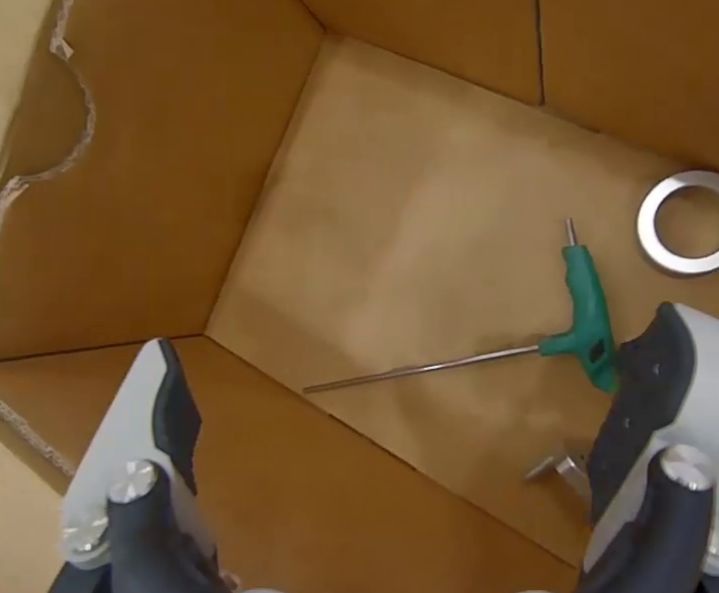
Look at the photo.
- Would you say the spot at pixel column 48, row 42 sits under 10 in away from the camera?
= Yes.
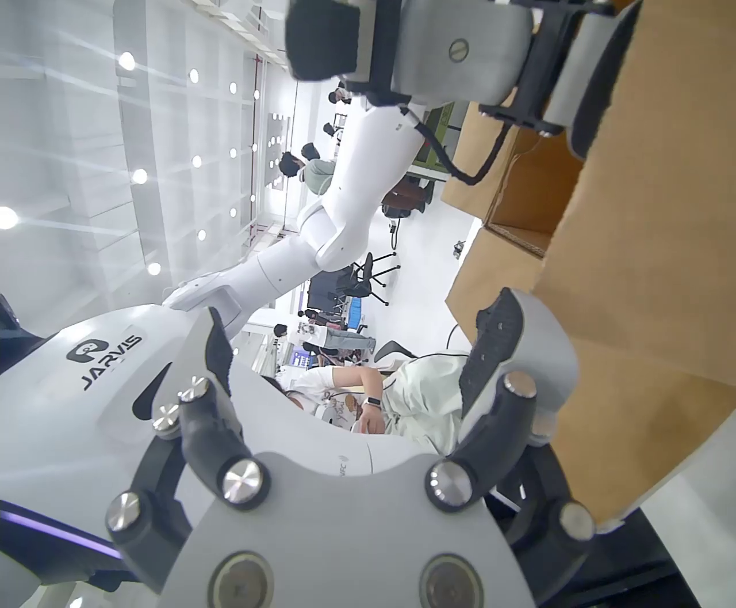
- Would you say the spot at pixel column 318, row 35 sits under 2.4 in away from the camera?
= No.
